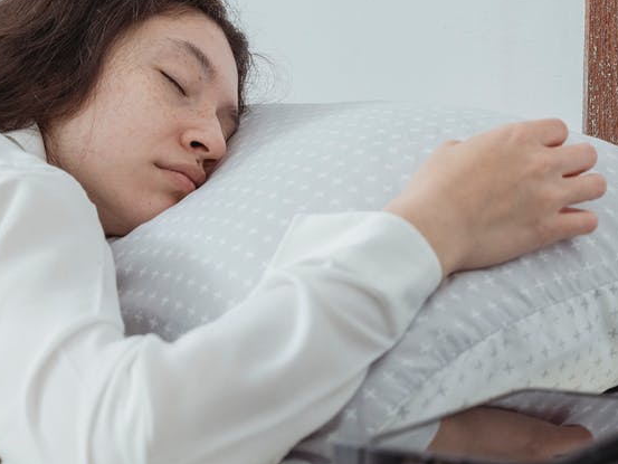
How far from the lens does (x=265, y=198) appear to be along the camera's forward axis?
1.06m

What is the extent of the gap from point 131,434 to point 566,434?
29 centimetres

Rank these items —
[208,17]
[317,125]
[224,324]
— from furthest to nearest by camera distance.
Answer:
[208,17], [317,125], [224,324]

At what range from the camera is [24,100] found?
4.29 ft

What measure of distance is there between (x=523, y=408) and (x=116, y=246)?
0.53m

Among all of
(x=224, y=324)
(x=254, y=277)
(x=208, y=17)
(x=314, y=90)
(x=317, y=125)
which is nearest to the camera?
(x=224, y=324)

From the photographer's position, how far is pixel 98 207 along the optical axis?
1285 millimetres

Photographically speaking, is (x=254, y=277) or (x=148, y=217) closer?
(x=254, y=277)

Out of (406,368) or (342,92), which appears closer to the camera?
(406,368)

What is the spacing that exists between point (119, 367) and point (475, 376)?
284mm

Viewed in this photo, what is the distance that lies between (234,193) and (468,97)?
50cm

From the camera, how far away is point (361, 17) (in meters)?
1.60

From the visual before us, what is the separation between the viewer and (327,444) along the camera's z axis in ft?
2.84

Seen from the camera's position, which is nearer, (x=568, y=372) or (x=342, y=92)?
(x=568, y=372)

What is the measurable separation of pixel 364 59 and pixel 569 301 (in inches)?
28.3

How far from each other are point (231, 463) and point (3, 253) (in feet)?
0.81

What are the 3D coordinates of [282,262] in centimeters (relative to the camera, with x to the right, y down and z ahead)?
(-2, 2, 93)

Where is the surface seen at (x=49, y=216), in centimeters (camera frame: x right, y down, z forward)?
(-20, -1, 92)

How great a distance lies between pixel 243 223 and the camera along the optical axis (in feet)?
3.40

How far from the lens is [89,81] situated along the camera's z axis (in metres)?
1.31

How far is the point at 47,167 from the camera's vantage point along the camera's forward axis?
100cm

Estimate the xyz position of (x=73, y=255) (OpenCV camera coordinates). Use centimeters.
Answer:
(-18, 2, 90)

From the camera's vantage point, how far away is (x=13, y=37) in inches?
53.2
